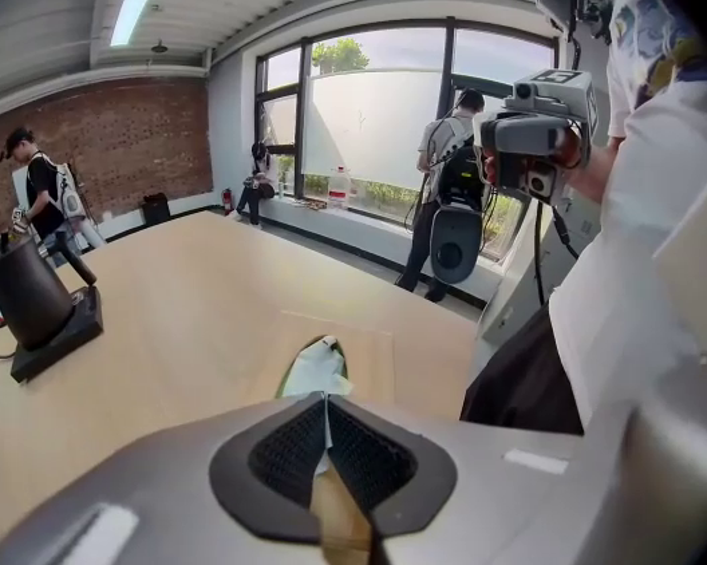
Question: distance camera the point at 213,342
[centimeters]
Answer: Around 21.8 cm

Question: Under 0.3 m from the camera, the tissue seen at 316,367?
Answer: Yes

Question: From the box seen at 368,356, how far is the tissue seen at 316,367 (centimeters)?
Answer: Around 12.4 cm

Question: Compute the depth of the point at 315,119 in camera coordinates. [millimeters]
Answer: Around 2113 mm

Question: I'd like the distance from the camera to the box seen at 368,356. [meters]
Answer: Around 0.253 m

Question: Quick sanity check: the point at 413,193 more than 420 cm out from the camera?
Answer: No

